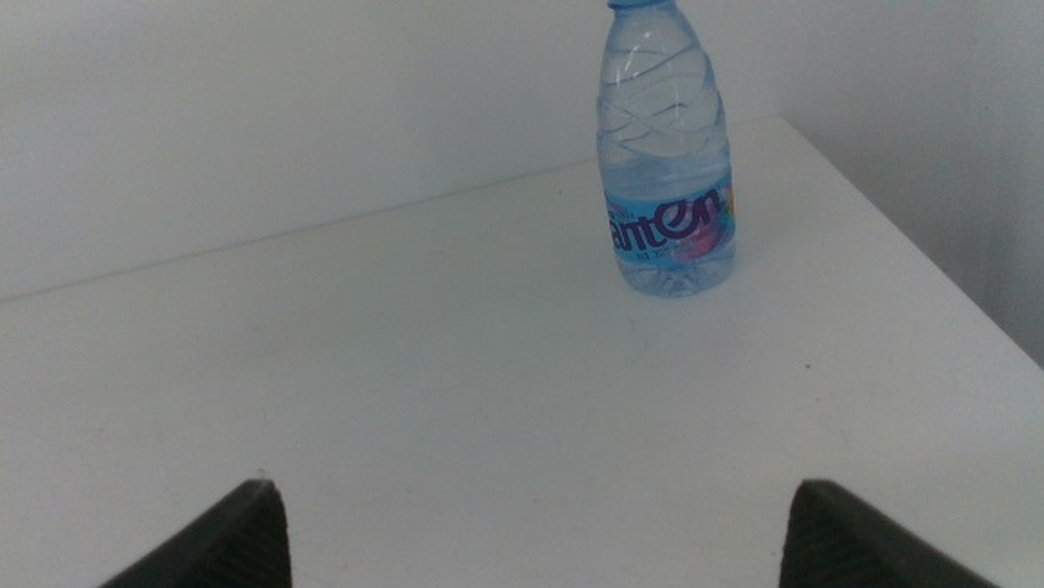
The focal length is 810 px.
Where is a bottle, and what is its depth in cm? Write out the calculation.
Pixel: (662, 137)
Opposite edges: (599, 151), (727, 142)
Span in the image = √((727 − 599)² + (151 − 142)²) = 128 px
True span ≈ 6.3 cm
Distance from the camera = focal length × true span / span in the image = 810 × 6.3 / 128 = 39.9 cm
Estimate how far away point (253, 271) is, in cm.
59.1
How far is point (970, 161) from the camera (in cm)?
62.4
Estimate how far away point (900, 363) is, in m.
0.356
